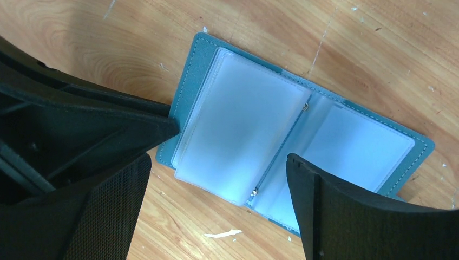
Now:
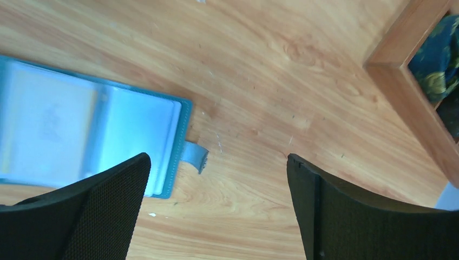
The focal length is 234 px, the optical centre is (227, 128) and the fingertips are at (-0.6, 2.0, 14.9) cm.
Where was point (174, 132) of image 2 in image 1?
[386, 179]
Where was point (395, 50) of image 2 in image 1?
out of view
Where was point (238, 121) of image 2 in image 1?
out of view
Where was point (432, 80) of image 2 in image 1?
out of view
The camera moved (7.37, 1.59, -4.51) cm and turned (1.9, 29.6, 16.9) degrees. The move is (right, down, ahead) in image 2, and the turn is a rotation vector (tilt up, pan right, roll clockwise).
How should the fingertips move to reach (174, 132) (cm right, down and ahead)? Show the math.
Match in image 1: (386, 179)
Lens distortion: small
Without the rotation = (386, 179) rotated by (-1.9, -29.6, -16.9) degrees = (255, 153)
Parallax in x = 255 - 174 = 81 px
Pixels from centre = 255 - 227 = 28 px
Depth = (focal length × move right - pixels from centre × move ahead) / parallax = (234 × 7.37 - 28 × (-4.51)) / 81 = (1724.58 - (-126.28)) / 81 = 1850.86 / 81 = 22.9 cm
Right of the camera = (x - centre x) × depth / focal length = (174 - 227) × 22.9 / 234 = -5.2 cm
Down from the camera = (y - centre y) × depth / focal length = (132 - 128) × 22.9 / 234 = 0.4 cm
From the fingertips = (right, down, depth) - fingertips = (-5.2, 0.4, 22.9) - (-0.6, 2.0, 14.9) = (-4.6, -1.6, 8.0) cm
Between the fingers? no
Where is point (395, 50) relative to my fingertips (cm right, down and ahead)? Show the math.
Match in image 1: out of view, so can't triangulate
Depth ≈ 26.8 cm
Right of the camera ≈ 19.6 cm
Down from the camera ≈ -9.1 cm
From the fingertips = (right, down, depth) - fingertips = (19.6, -9.1, 26.8) - (-0.6, 2.0, 14.9) = (20.2, -11.1, 11.9) cm
Between the fingers? no
